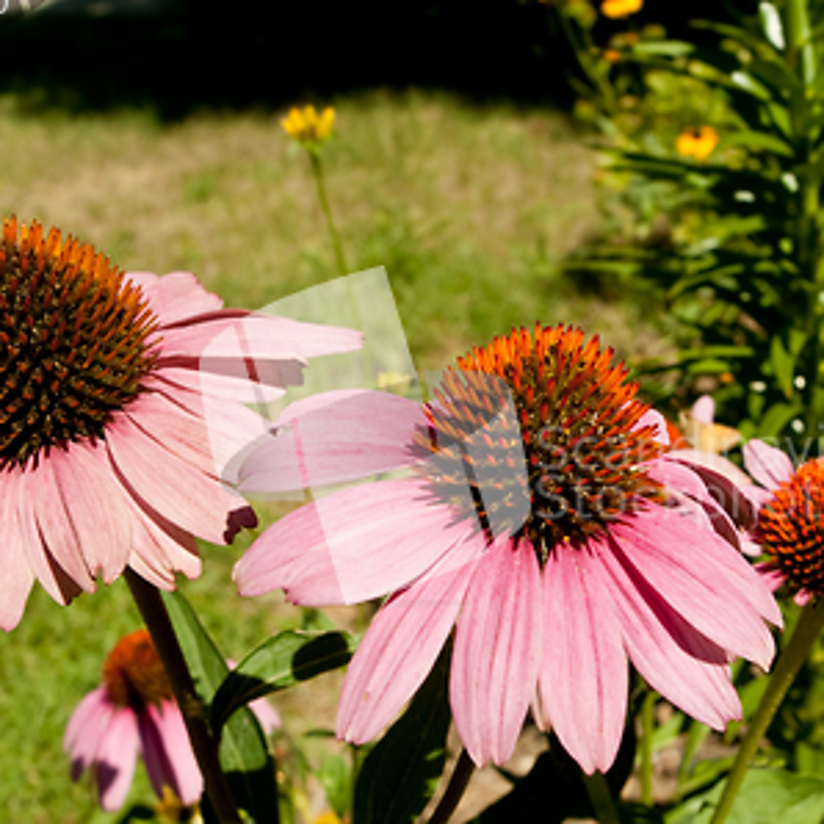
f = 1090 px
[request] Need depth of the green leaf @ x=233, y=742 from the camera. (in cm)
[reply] I'd say 21.5 centimetres.
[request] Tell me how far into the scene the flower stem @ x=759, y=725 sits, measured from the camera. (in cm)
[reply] I'd say 17.7 centimetres.
